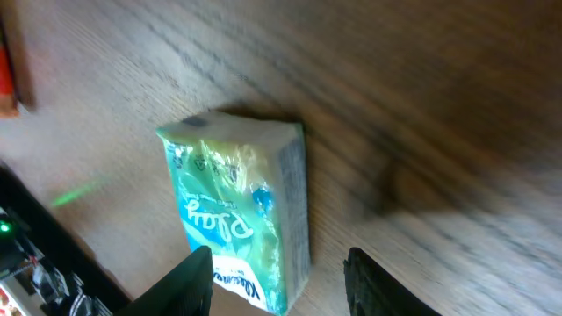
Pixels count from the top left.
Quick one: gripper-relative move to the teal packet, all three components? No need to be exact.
Left: 0.02 m; up: 0.03 m; forward: 0.01 m.
